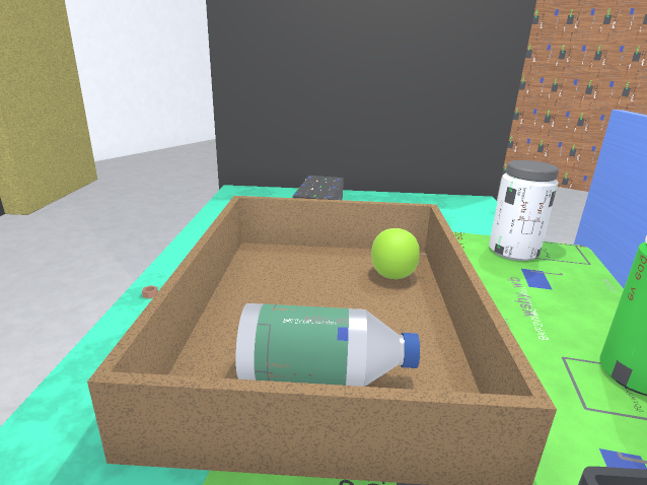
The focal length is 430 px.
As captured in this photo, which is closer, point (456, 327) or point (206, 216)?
point (456, 327)

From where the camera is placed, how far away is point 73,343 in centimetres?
141.3

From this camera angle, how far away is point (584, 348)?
453mm

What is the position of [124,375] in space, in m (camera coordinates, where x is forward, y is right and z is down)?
(0.287, -0.132, 0.088)

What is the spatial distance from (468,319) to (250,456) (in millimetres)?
242

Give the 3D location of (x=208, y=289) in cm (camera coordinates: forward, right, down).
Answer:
(50.5, -13.4, 5.5)

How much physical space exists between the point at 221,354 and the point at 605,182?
84.4cm

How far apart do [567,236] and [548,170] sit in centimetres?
207.8

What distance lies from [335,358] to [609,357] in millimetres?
265

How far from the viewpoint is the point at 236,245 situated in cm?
63.5

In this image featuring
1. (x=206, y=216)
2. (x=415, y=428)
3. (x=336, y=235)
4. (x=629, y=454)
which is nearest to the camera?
(x=415, y=428)

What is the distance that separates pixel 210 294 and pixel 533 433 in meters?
0.362

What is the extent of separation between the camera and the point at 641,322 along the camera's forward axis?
1.223ft

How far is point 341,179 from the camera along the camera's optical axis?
755 mm

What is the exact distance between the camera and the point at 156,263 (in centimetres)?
60.4

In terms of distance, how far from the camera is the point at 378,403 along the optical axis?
0.908 ft

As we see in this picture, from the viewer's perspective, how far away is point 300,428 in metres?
0.289

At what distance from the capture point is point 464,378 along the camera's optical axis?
1.314 feet

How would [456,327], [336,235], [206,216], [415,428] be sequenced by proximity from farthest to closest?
1. [206,216]
2. [336,235]
3. [456,327]
4. [415,428]

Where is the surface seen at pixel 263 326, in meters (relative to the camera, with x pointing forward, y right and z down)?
(0.360, -0.050, 0.069)

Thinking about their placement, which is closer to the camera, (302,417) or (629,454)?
(302,417)

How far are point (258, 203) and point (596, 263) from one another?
0.510 meters

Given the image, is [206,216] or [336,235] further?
[206,216]
